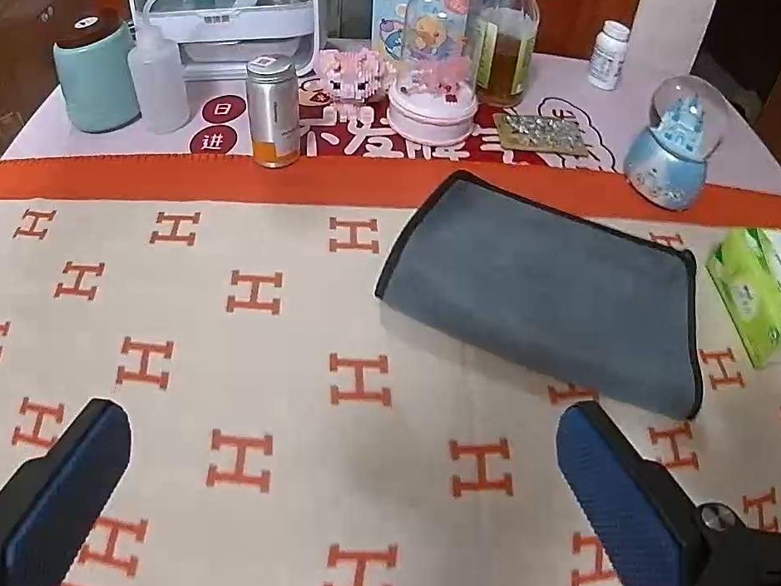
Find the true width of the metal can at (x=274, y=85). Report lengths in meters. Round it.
0.05 meters
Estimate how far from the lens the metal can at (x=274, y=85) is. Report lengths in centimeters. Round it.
47 centimeters
